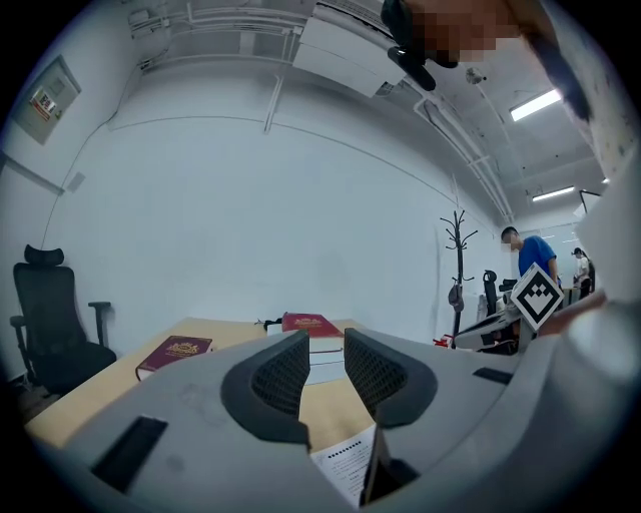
(1) How far off is point (433,257) from whoever took this picture?
Solution: 1362 mm
(2) What's the distance from my viewpoint to point (269,149)?
Solution: 856 mm
(3) Hey, which is nearer the camera, point (440,247) or point (277,253)?
Solution: point (277,253)
(4) Tell me the distance from the viewpoint to point (306,244).
Solution: 893 mm
